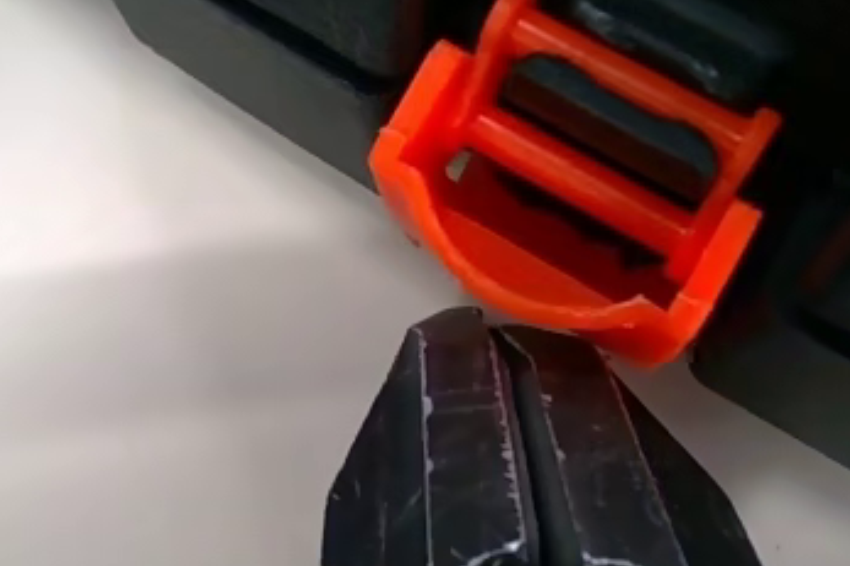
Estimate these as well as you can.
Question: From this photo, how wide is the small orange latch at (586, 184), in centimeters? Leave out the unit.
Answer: 2.8

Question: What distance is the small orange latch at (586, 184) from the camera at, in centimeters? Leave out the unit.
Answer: 7.4

